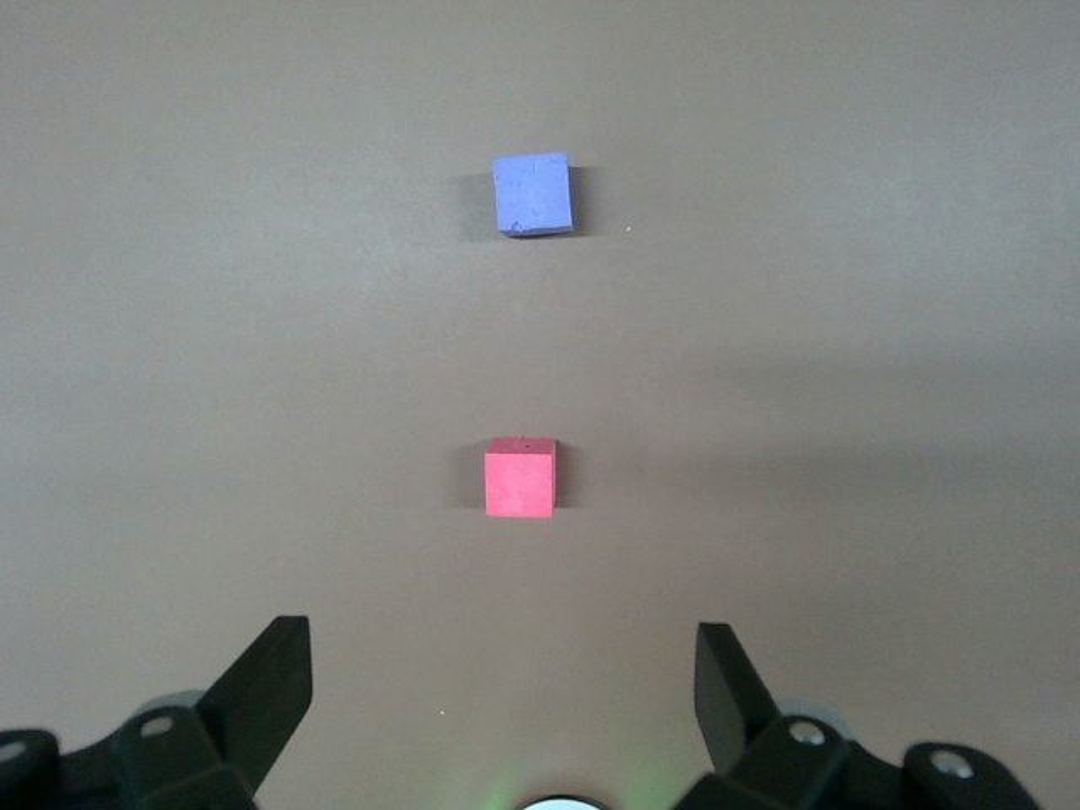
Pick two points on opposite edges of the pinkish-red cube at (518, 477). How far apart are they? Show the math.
Real span ≈ 6.2 cm
Edge pixels: (485, 477), (554, 477)
Span in the image = 554 - 485 = 69 px
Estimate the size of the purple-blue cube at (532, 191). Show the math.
Real span ≈ 6.2 cm
Edge pixels: (530, 156), (536, 235)
Span in the image = √((536 - 530)² + (235 - 156)²) = 79 px
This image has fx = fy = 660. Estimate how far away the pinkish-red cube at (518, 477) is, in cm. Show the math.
Distance from the camera = focal length · real span / span in the image = 660 · 6.2 / 69 = 59.3 cm
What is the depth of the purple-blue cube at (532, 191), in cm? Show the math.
Distance from the camera = focal length · real span / span in the image = 660 · 6.2 / 79 = 51.8 cm
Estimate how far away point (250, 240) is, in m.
0.614
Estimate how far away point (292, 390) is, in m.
0.639
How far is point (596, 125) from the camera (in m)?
0.576
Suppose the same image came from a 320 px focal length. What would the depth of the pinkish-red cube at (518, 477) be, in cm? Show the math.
Distance from the camera = focal length · real span / span in the image = 320 · 6.2 / 69 = 28.8 cm
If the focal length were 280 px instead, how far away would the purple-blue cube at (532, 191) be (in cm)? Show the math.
Distance from the camera = focal length · real span / span in the image = 280 · 6.2 / 79 = 22.0 cm
